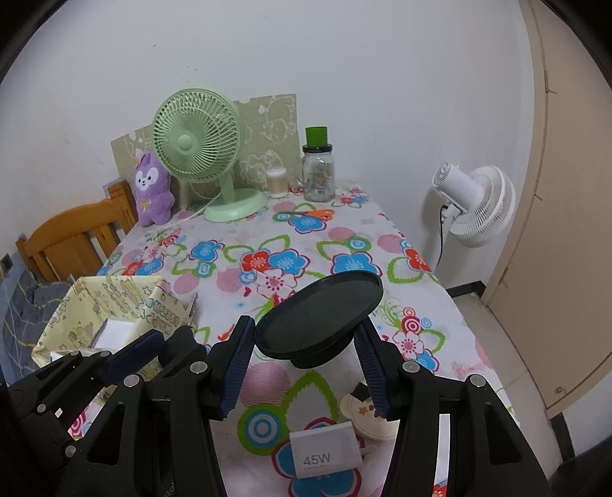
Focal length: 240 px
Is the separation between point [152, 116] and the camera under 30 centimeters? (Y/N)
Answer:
N
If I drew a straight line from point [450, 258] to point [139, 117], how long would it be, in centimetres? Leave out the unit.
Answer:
137.0
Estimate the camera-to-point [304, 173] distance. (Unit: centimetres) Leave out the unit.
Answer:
54.5
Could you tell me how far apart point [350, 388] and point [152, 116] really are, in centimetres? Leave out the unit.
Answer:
78.4
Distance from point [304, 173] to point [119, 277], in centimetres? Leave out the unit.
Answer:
45.7
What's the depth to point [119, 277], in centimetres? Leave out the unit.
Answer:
23.4
